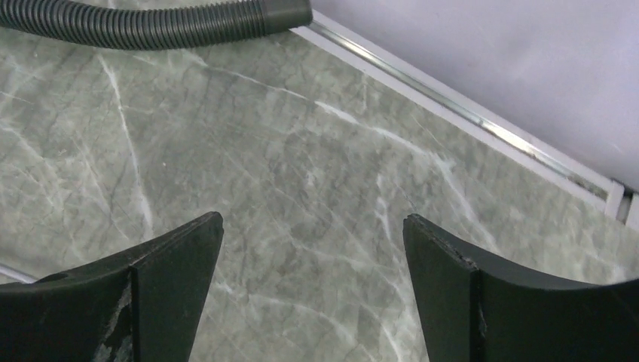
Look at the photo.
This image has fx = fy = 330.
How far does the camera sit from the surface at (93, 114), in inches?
8.1

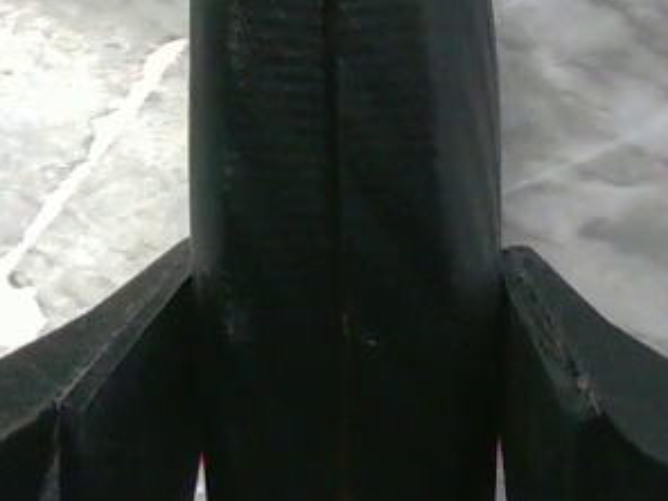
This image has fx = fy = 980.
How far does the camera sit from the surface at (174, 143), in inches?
6.6

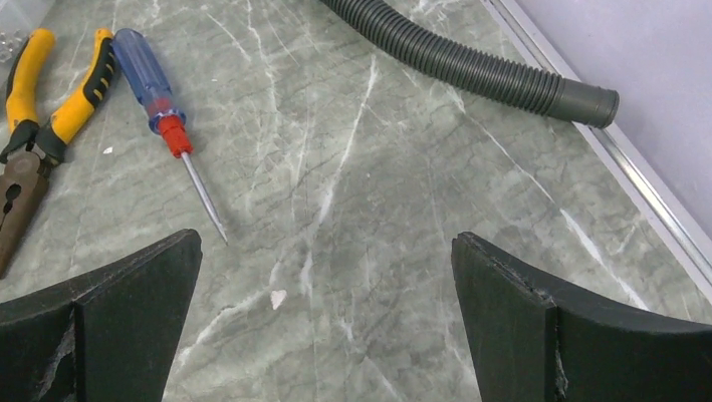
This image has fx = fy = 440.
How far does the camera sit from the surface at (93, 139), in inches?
9.8

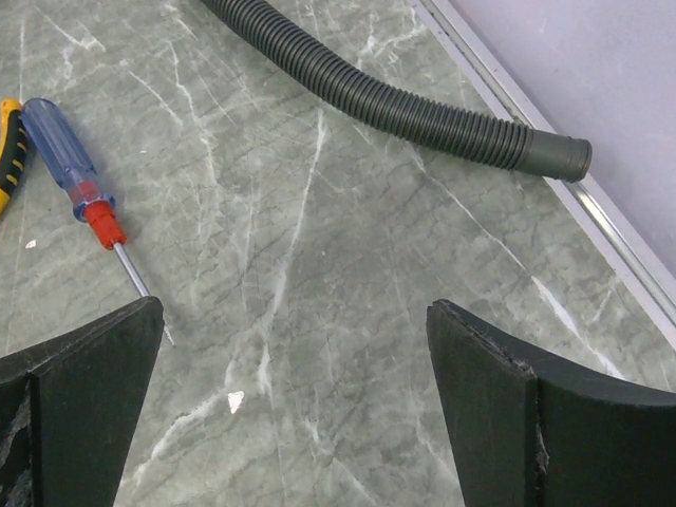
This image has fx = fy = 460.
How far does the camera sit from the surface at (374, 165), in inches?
10.1

